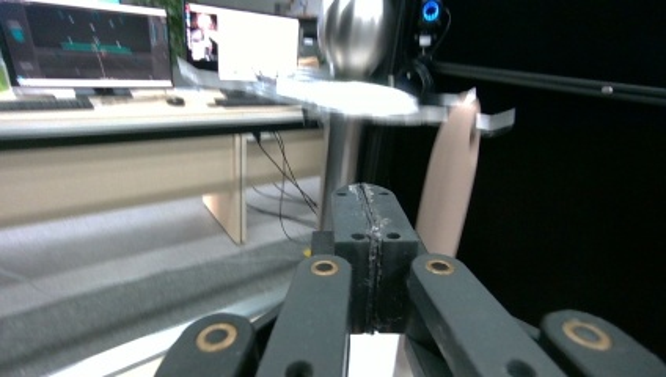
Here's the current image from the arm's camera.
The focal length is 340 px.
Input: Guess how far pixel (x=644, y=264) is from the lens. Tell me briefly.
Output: About 913 millimeters.
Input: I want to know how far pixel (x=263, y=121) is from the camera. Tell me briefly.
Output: Somewhere near 1141 millimeters.
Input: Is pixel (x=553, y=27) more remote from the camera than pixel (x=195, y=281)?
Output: Nope
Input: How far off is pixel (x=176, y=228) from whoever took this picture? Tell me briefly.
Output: I'd estimate 1830 millimeters.
